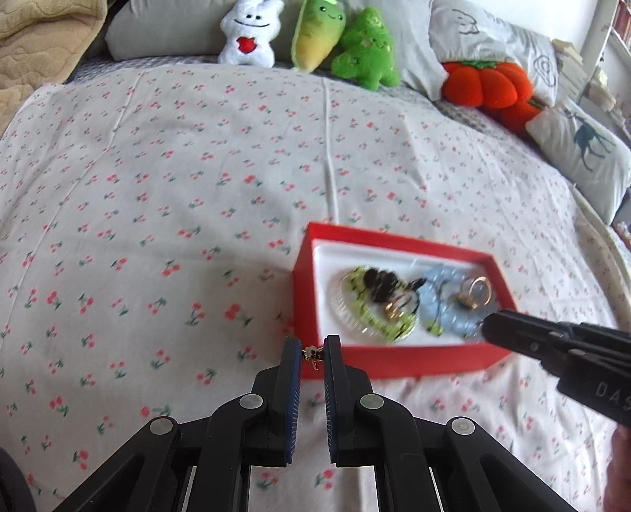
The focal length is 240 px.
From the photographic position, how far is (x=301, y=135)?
1.179ft

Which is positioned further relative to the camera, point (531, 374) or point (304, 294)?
point (531, 374)

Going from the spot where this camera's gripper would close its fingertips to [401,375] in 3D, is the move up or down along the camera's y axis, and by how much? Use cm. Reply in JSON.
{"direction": "down", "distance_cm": 4.5}

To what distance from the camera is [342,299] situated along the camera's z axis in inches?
7.52

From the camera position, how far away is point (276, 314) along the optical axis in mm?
208

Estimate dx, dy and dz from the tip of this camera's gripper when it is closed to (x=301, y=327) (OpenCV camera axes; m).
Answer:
(-0.009, 0.006, 0.055)

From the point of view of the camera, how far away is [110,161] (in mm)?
270

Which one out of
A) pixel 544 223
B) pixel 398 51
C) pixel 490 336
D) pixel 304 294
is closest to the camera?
pixel 490 336

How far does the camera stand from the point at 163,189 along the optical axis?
0.257m

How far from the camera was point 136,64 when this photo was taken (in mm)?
480

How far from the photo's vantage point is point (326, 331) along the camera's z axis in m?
0.174

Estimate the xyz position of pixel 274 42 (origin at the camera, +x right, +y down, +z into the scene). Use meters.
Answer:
(-0.090, -0.488, 0.493)

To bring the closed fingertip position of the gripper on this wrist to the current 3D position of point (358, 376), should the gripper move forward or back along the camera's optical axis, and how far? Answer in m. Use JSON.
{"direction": "back", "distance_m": 0.035}

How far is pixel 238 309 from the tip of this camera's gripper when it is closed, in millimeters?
89

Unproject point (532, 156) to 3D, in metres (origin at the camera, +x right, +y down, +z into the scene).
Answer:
(0.500, -0.249, 0.495)

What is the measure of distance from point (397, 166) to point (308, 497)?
38.2 cm

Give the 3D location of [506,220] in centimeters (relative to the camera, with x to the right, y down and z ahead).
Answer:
(30.2, -6.9, 38.4)

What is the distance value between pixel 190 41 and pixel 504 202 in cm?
74.9

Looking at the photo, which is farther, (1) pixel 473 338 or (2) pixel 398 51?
(2) pixel 398 51

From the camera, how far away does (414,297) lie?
0.658 feet

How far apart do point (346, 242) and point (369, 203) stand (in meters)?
0.114

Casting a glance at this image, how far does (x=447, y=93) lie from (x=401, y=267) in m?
0.775

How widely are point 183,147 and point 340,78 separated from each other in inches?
16.91

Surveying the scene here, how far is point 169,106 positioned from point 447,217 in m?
0.404

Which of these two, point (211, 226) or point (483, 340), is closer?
point (483, 340)

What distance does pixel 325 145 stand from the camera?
0.363m

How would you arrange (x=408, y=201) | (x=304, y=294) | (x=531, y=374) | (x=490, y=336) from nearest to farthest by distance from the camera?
(x=490, y=336) < (x=304, y=294) < (x=531, y=374) < (x=408, y=201)
